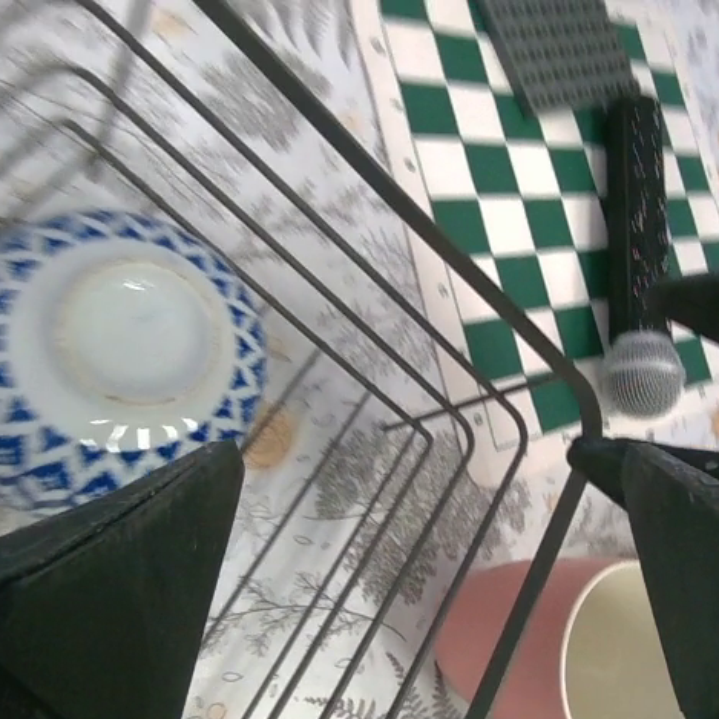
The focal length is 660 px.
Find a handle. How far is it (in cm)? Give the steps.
Position in the image: (633, 126)
Edges: (606, 220), (665, 218)
Apparent size = sqrt((665 - 606)**2 + (220 - 218)**2) = 59 px
Physical size ~ 3.9 cm
Depth = focal length * physical size / apparent size = 660 * 3.9 / 59 = 43.6 cm
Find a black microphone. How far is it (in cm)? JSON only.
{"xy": [641, 361], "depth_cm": 39.3}
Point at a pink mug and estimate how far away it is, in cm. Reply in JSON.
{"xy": [587, 682], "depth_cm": 31.7}
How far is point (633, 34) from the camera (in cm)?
53.3
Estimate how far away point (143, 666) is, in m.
0.102
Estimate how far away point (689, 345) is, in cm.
49.2
